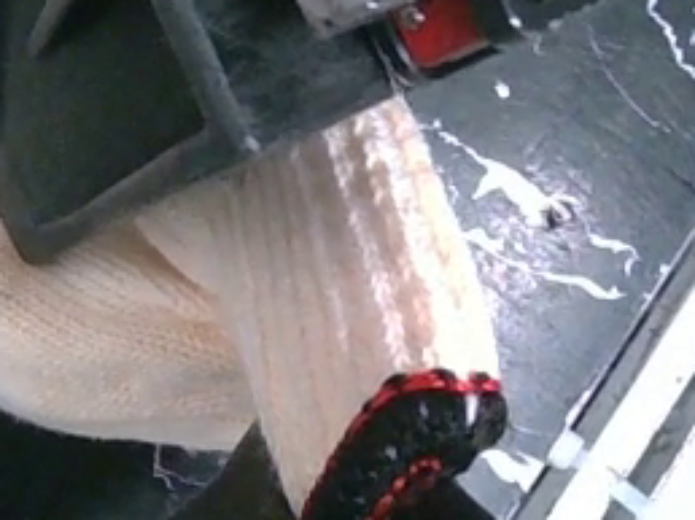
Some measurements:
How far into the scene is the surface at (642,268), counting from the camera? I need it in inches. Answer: The z-distance from the camera to the surface at (642,268) is 8.9 inches.
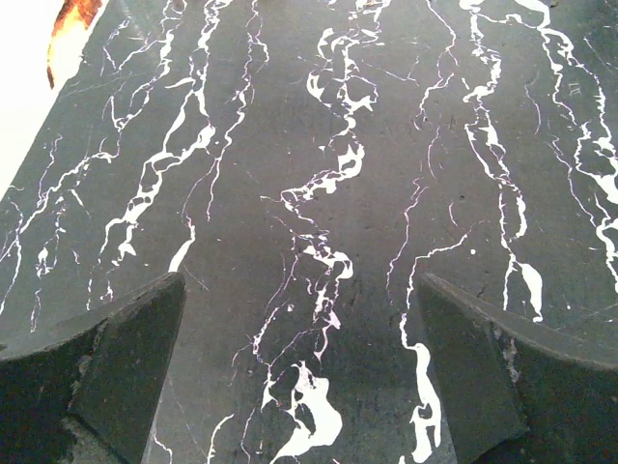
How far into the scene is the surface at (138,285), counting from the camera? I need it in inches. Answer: The z-distance from the camera to the surface at (138,285) is 8.8 inches.
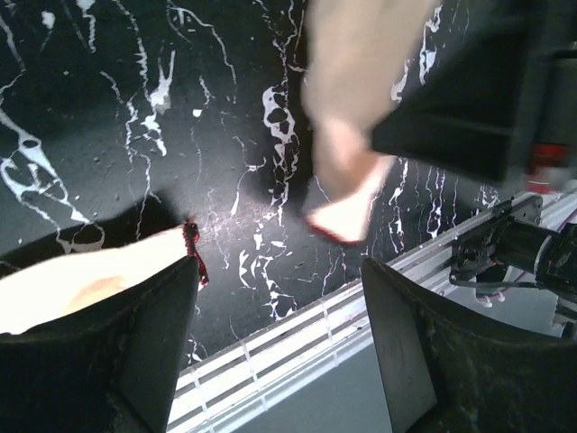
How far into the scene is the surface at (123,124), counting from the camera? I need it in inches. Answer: The z-distance from the camera to the surface at (123,124) is 8.5 inches.
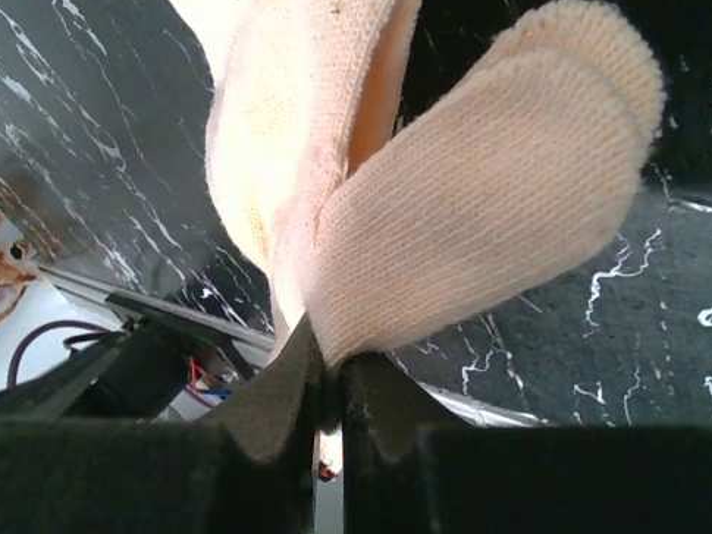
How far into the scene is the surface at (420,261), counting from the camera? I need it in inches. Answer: The z-distance from the camera to the surface at (420,261) is 4.2 inches.
